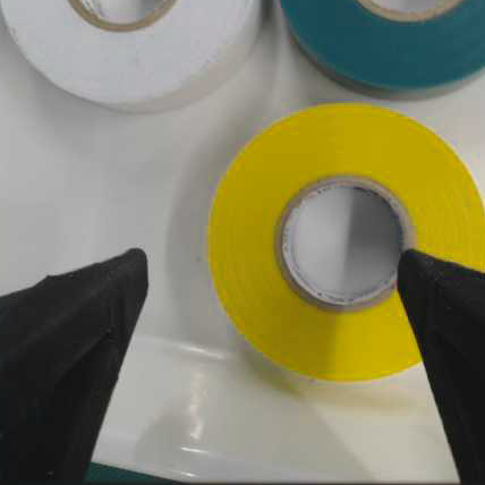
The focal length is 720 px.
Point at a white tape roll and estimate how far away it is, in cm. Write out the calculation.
Pixel: (155, 62)
Opposite edges: (16, 41), (254, 41)
Size in pixels = 254 - 16 = 238 px
Actual size: about 6.6 cm
Depth = focal length * actual size / size in pixels = 720 * 6.6 / 238 = 20.0 cm
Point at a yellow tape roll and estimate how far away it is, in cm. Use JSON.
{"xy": [349, 142], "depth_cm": 18.8}
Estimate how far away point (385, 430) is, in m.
0.202
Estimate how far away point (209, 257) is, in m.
0.195
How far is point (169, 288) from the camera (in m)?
0.215
